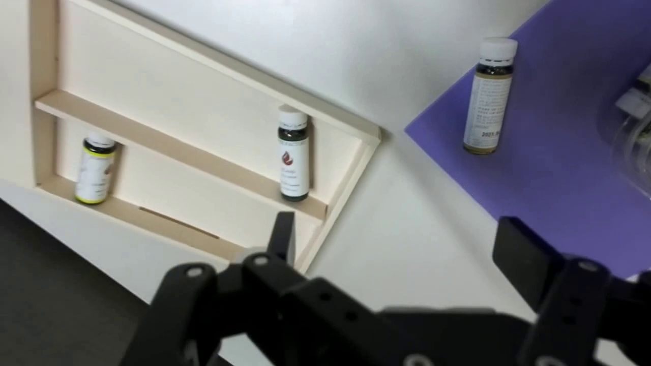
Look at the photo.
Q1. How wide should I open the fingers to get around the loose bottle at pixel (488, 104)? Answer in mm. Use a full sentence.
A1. Edge to edge, the loose bottle at pixel (488, 104) spans 25 millimetres.

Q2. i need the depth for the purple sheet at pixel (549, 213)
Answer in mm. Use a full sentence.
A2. The purple sheet at pixel (549, 213) is at a depth of 318 millimetres.

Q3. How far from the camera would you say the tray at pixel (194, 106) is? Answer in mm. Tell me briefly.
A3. The depth of the tray at pixel (194, 106) is 297 millimetres.

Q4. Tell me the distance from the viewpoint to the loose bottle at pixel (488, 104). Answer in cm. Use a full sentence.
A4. The camera sees the loose bottle at pixel (488, 104) at a depth of 26.2 centimetres.

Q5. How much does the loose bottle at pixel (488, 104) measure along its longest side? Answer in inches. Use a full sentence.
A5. The longest visible dimension of the loose bottle at pixel (488, 104) is 3.3 inches.

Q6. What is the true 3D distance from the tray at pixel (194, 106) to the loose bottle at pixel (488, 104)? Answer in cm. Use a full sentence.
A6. The real-world distance between the tray at pixel (194, 106) and the loose bottle at pixel (488, 104) is approximately 22.2 centimetres.

